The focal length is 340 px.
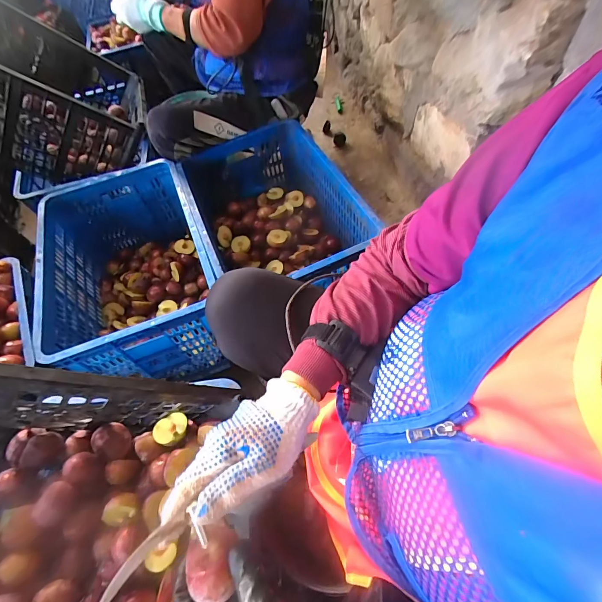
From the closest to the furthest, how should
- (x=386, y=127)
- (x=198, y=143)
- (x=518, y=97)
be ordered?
(x=518, y=97), (x=198, y=143), (x=386, y=127)

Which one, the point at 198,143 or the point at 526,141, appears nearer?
the point at 526,141

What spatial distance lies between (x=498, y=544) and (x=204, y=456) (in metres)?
0.21

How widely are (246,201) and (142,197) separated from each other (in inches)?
13.02

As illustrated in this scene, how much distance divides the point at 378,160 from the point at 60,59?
43.53 inches

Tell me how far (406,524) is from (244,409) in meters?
0.16

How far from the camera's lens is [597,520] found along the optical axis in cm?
15.9

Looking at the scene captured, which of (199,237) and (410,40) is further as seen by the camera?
(410,40)

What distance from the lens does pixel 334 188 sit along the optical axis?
899 mm

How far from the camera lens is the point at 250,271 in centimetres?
51.1

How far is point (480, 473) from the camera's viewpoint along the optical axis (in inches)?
8.37

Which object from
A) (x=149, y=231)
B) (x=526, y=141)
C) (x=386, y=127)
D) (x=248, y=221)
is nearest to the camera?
(x=526, y=141)

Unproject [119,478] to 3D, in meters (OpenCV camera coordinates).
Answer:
(-0.280, 0.274, 0.525)

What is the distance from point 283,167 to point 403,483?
1055 mm

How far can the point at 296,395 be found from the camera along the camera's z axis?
31.6 centimetres

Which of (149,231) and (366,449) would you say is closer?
(366,449)

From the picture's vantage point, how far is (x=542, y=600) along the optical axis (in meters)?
0.19

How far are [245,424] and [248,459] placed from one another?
3.0 centimetres

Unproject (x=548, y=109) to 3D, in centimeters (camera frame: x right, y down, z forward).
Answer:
(15.4, -11.9, 21.3)

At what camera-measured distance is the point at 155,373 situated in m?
0.83

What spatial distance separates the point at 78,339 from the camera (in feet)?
2.60

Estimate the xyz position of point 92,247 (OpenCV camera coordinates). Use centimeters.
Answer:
(-67.0, -17.2, 109.3)

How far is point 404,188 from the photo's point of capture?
1.20 m
